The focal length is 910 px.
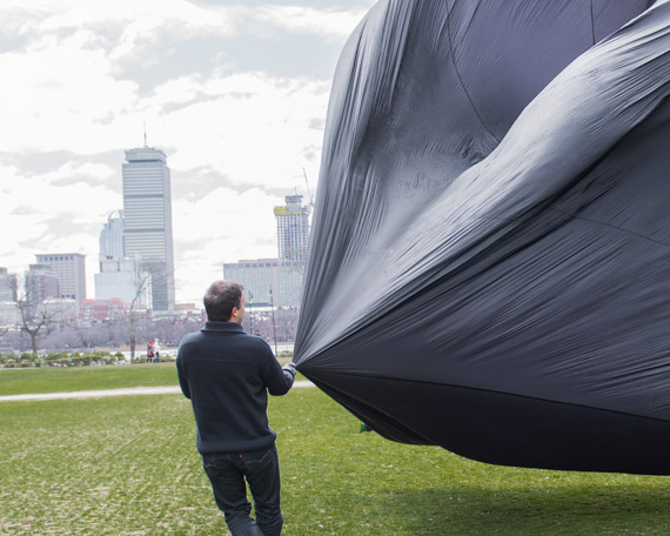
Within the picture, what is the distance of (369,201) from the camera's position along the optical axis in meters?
6.39

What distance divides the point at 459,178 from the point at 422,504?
10.8 ft

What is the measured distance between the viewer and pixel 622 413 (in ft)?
17.2

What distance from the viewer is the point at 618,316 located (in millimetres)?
5310

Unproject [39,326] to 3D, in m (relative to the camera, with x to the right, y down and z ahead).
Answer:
(-23.27, 4.62, 74.70)

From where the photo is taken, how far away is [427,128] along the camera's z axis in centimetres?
661

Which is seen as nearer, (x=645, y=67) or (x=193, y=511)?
(x=645, y=67)

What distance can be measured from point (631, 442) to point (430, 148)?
97.7 inches

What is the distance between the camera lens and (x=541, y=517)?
7192 millimetres

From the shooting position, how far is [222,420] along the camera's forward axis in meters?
5.59

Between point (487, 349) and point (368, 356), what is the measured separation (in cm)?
71

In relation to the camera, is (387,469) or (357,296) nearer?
(357,296)

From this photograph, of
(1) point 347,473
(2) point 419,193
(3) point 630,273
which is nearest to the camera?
(3) point 630,273

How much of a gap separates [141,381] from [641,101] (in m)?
28.9

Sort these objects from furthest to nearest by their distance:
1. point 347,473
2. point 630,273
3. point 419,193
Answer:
point 347,473
point 419,193
point 630,273

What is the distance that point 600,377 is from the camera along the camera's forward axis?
5.25 m

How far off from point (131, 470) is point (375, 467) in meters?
2.94

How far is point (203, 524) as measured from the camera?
7762 mm

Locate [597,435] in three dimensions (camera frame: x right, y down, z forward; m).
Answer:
(1.59, 1.01, 5.42)

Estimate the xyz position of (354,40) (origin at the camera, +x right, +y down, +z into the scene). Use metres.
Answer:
(0.16, -1.82, 7.33)

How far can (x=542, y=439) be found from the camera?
18.2 ft

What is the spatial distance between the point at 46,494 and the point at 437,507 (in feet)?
14.2

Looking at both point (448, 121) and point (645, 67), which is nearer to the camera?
point (645, 67)
